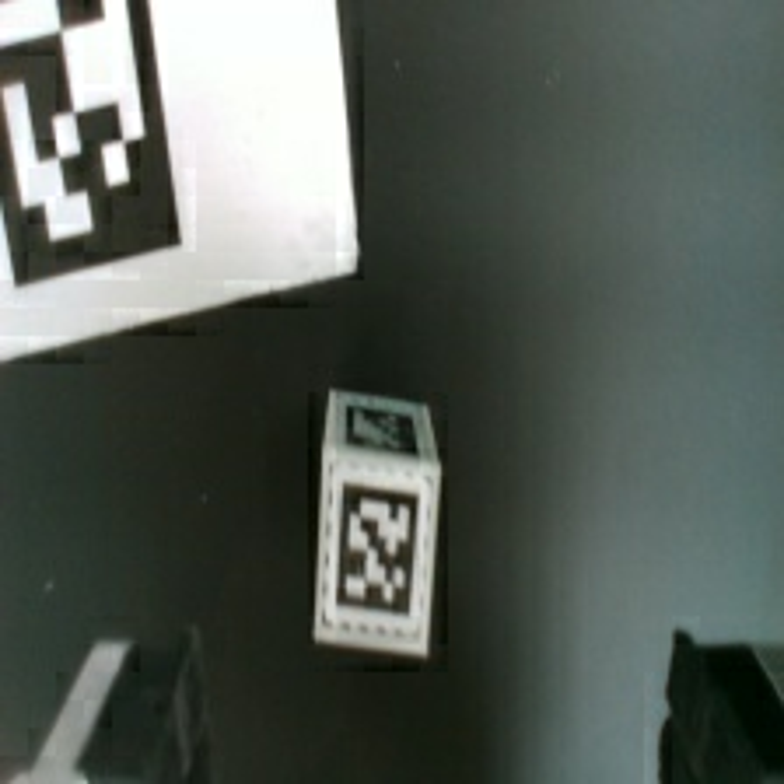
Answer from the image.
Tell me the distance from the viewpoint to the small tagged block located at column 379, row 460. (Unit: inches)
5.6 inches.
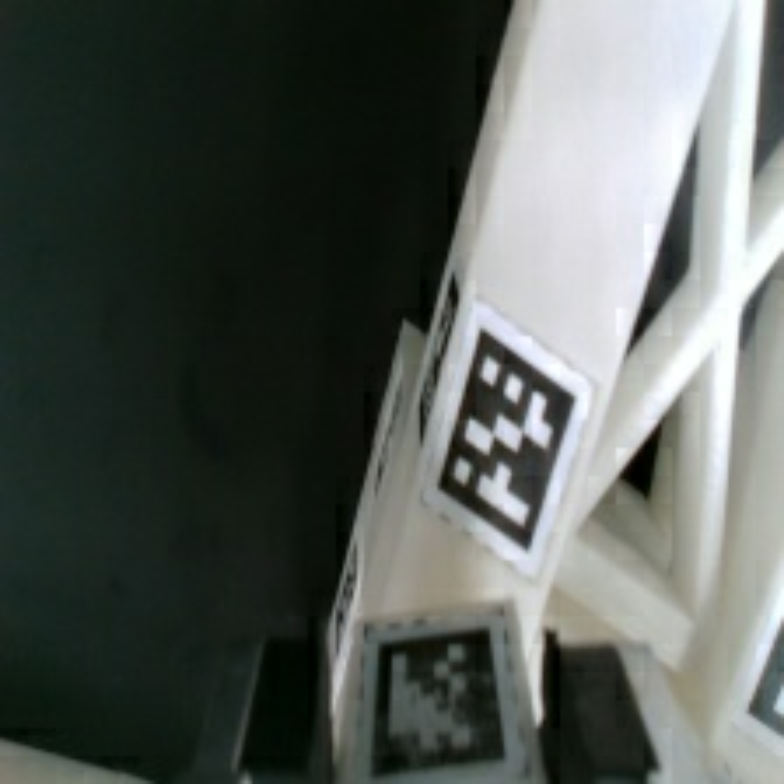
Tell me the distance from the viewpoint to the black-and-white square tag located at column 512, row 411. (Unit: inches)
4.3 inches.
